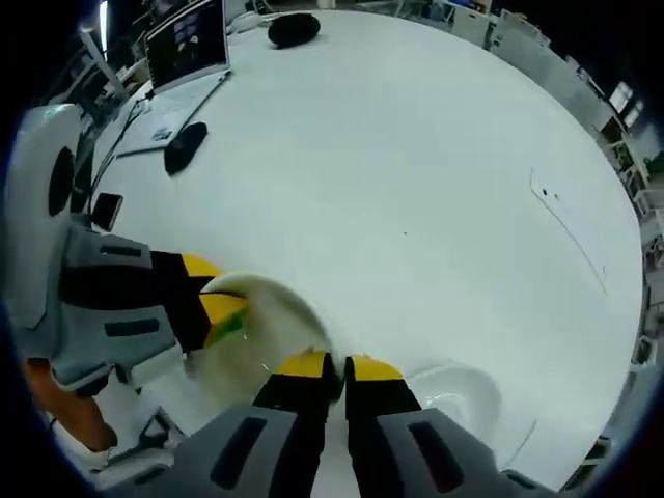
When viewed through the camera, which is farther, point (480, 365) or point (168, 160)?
point (168, 160)

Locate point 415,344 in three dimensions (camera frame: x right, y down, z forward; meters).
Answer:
(0.073, 0.088, 0.180)

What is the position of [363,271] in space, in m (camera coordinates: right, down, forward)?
(0.025, 0.020, 0.203)

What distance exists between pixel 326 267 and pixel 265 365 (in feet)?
0.36

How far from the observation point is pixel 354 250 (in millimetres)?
209

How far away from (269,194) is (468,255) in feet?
0.74

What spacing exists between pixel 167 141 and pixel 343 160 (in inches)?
13.32

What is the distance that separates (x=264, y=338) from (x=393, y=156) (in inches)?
9.10

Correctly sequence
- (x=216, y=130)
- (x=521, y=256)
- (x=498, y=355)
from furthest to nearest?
(x=216, y=130) → (x=521, y=256) → (x=498, y=355)

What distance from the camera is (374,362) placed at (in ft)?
0.29

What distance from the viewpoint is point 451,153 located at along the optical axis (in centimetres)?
23.5

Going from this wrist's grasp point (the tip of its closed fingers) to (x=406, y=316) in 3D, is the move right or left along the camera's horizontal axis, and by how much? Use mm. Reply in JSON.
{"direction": "right", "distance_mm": 52}

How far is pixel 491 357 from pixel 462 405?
58mm

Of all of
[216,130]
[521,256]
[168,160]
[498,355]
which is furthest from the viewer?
[216,130]

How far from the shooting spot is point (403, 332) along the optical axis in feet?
0.61

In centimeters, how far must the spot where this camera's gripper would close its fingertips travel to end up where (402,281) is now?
9.0

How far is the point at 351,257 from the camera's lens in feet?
0.68

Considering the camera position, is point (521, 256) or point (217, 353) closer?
point (217, 353)

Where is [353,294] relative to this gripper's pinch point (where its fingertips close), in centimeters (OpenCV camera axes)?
(0.4, -1.5, 7.1)

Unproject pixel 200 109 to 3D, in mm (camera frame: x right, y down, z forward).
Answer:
(-278, -288, 313)

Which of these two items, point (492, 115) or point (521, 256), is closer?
point (521, 256)

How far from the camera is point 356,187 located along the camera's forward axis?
0.749 ft

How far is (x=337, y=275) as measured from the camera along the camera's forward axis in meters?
0.20

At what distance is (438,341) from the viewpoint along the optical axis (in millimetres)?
179

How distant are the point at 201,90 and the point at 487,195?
572mm

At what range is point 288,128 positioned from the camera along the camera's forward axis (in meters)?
0.26

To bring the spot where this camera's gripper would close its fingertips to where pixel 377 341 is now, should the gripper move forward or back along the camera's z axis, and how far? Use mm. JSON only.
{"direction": "forward", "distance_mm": 57}
